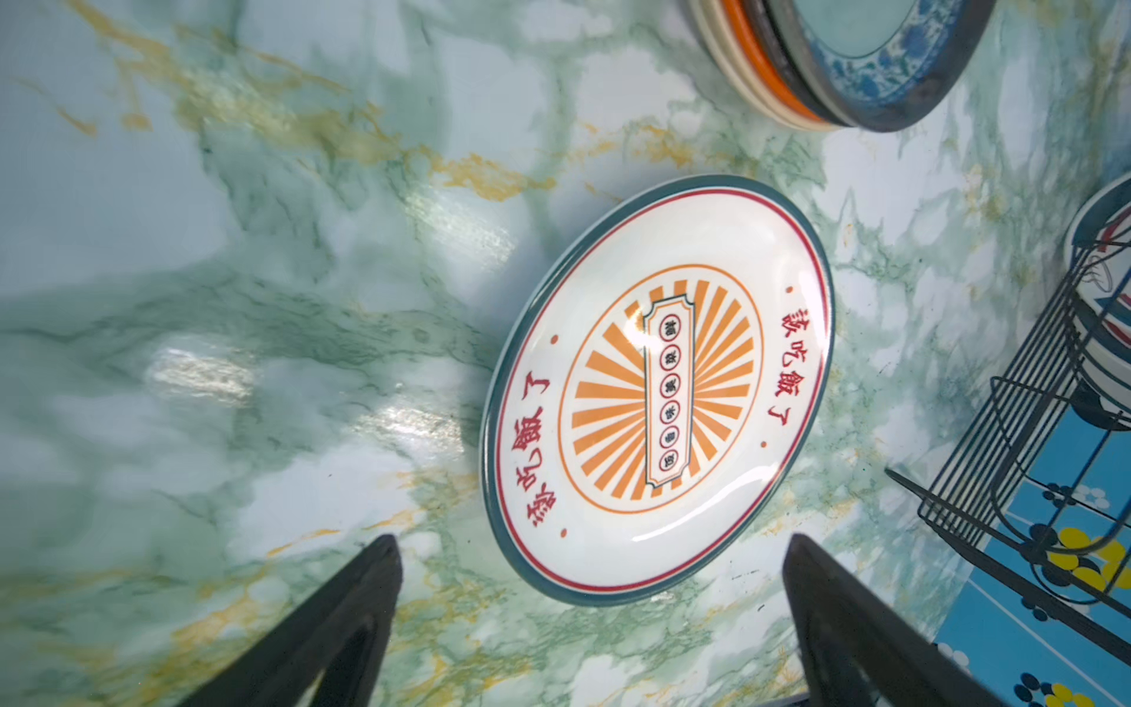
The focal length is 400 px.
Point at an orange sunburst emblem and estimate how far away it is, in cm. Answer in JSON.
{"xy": [665, 372], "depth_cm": 17.2}
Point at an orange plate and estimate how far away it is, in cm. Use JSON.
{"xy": [751, 48], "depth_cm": 11.3}
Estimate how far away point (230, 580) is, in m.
0.120
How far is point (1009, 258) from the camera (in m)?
0.327
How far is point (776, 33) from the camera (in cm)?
10.5
